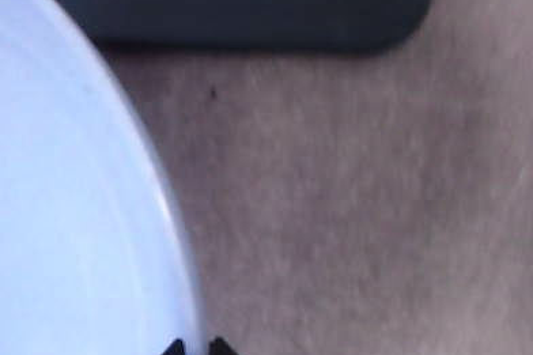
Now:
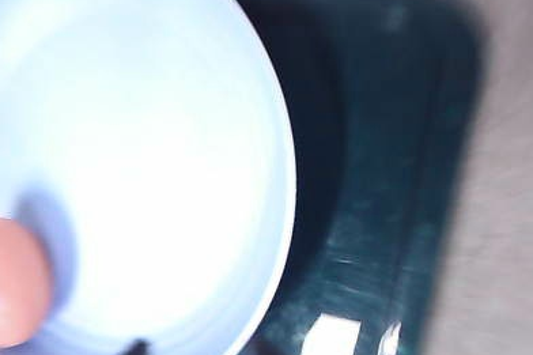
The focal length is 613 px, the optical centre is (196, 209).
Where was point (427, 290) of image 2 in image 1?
out of view
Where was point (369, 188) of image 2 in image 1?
out of view
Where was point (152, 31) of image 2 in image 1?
out of view
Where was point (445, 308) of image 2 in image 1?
out of view
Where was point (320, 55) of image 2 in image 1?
out of view
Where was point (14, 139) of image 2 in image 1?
out of view
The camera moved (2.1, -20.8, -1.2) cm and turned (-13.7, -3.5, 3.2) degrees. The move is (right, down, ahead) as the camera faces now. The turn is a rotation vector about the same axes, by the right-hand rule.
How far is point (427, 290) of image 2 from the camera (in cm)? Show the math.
Match in image 1: out of view, so can't triangulate
Depth by eye ≈ 21.6 cm
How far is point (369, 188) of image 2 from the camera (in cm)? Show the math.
Match in image 1: out of view, so can't triangulate
Depth by eye ≈ 22.2 cm
